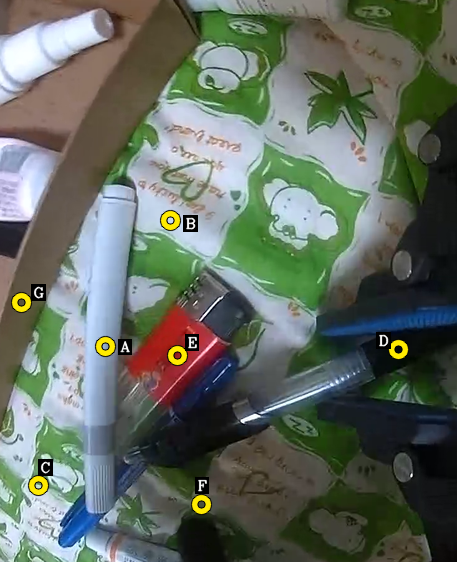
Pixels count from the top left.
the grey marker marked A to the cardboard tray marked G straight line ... 3.5 cm
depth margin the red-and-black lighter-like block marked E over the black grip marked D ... 3.0 cm
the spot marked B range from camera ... 13.1 cm
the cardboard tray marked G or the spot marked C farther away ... The spot marked C
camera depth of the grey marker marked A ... 12.9 cm
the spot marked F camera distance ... 13.8 cm
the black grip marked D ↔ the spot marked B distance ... 8.4 cm
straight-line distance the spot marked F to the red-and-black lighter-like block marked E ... 6.6 cm
